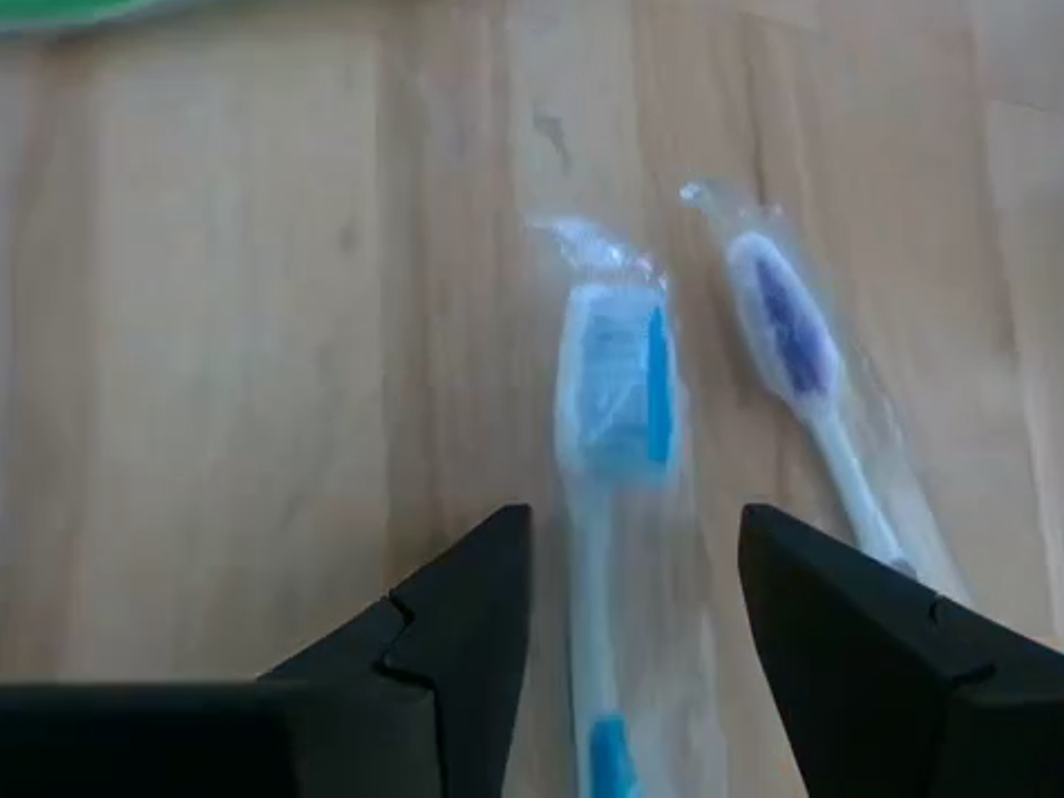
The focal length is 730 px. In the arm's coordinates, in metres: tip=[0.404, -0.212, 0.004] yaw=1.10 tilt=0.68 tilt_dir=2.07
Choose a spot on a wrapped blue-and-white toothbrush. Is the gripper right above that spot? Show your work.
Wrapped blue-and-white toothbrush: pixel (613, 441)
Going straight down, the gripper lands at: (615, 529)
Gap right in the image ≈ -0.001 m
Gap up in the image ≈ 0.014 m
Image right, in the arm's axes = (cos(yaw), sin(yaw)) = (cos(1.10), sin(1.10)) = (0.454, 0.891)
Image up, in the arm's axes = (-sin(yaw), cos(yaw)) = (-0.891, 0.454)
Move = gap right × image right + gap up × image up = -0.001 × (0.454, 0.891) + 0.014 × (-0.891, 0.454) = (-0.013, 0.005) m
Goal = tip + move = (0.404, -0.212) + (-0.013, 0.005) = (0.391, -0.207) m
Distance to move = √((-0.013)² + 0.005²) = 0.014 m
Lined up (within 0.02 m)? 0.014 < 0.02, so yes
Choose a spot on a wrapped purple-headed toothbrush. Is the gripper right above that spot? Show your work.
Wrapped purple-headed toothbrush: pixel (794, 349)
Going straight down, the gripper lands at: (615, 529)
Gap right in the image ≈ 0.034 m
Gap up in the image ≈ 0.032 m
Image right, in the arm's axes = (cos(yaw), sin(yaw)) = (cos(1.10), sin(1.10)) = (0.454, 0.891)
Image up, in the arm's axes = (-sin(yaw), cos(yaw)) = (-0.891, 0.454)
Move = gap right × image right + gap up × image up = 0.034 × (0.454, 0.891) + 0.032 × (-0.891, 0.454) = (-0.013, 0.045) m
Goal = tip + move = (0.404, -0.212) + (-0.013, 0.045) = (0.391, -0.167) m
Distance to move = √((-0.013)² + 0.045²) = 0.047 m
Lined up (within 0.02 m)? 0.047 ≥ 0.02, so no
